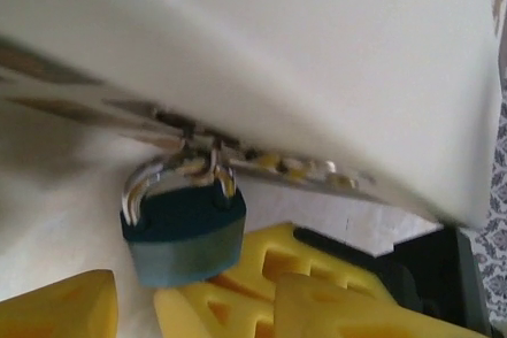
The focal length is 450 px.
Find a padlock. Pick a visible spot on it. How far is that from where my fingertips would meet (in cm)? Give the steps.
Where the fingertips would meet: pixel (196, 295), depth: about 9.4 cm
Padlock: pixel (183, 235), depth: about 9.3 cm
Ahead = object depth - fingertip depth = 9.3 - 9.4 = -0.1 cm
Right of the fingertips: about -0.3 cm
Down from the fingertips: about -1.3 cm
Distance = sqrt(ahead^2 + right^2 + down^2) = sqrt((-0.1)^2 + (-0.3)^2 + (-1.3)^2) = 1.3 cm
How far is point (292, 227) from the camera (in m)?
0.133
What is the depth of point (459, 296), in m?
0.135
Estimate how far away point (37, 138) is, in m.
0.110
